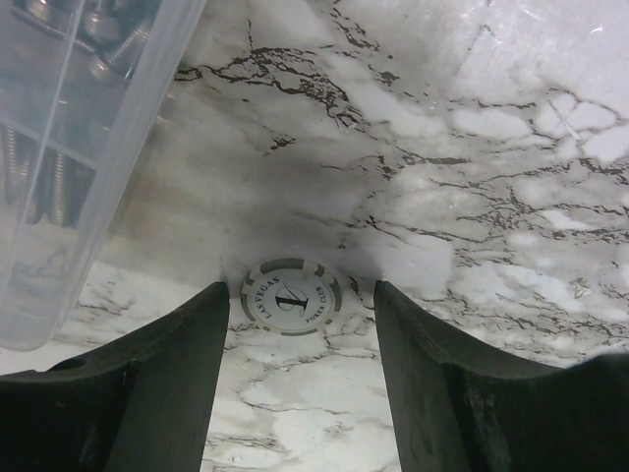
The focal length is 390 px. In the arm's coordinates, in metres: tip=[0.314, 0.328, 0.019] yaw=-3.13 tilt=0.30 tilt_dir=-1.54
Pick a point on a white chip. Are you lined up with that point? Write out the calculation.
White chip: at (289, 295)
Spot straight below the gripper: (301, 285)
Gap right in the picture: about -0.005 m
Gap up in the picture: about -0.005 m
Picture right, in the arm's axes = (cos(yaw), sin(yaw)) = (cos(-3.13), sin(-3.13)) = (-1.000, -0.012)
Picture up, in the arm's axes = (-sin(yaw), cos(yaw)) = (0.012, -1.000)
Move = gap right * picture right + gap up * picture up = -0.005 * (-1.000, -0.012) + (-0.005) * (0.012, -1.000) = (0.005, 0.005) m
Goal = tip + move = (0.314, 0.328) + (0.005, 0.005) = (0.319, 0.333) m
Length of the move = sqrt(0.005^2 + 0.005^2) = 0.007 m
Lined up (within 0.02 m)? 0.007 < 0.02, so yes
